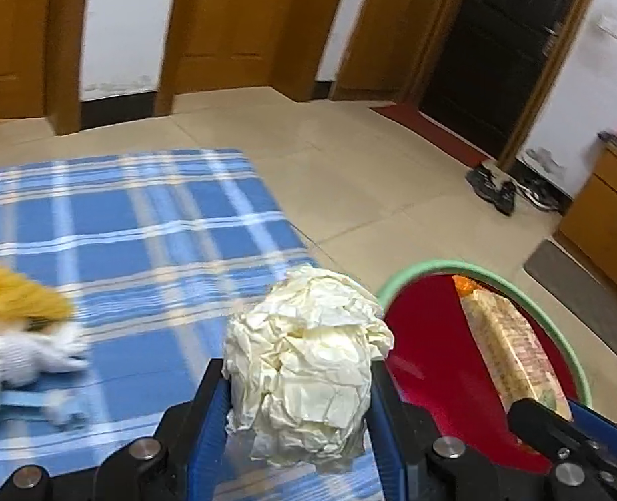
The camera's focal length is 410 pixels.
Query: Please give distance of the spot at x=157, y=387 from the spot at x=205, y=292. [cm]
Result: 7.9 cm.
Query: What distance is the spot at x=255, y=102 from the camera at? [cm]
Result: 205.8 cm.
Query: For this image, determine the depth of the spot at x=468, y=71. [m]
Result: 2.511 m.
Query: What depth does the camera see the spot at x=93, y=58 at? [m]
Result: 1.270 m.
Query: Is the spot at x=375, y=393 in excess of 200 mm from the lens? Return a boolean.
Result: False
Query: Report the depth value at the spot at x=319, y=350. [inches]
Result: 3.9 in.
